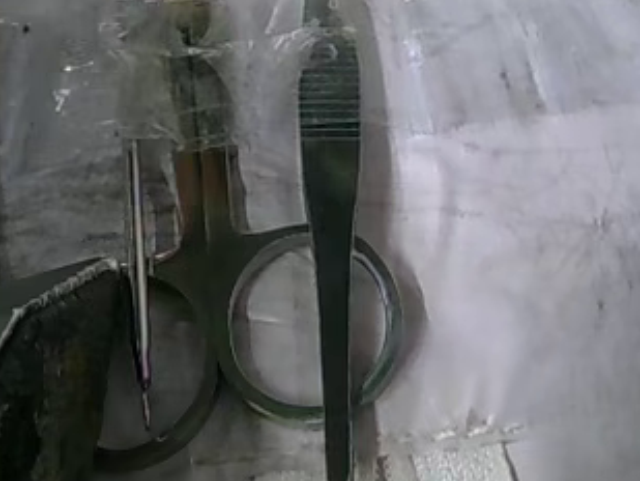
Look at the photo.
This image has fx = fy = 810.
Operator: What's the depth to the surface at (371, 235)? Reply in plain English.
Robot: Somewhere near 4.2 in.
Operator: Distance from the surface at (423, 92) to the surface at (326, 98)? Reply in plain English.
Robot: ~0.6 in
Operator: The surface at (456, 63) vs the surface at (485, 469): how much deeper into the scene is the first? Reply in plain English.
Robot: Looks like 1.2 in.
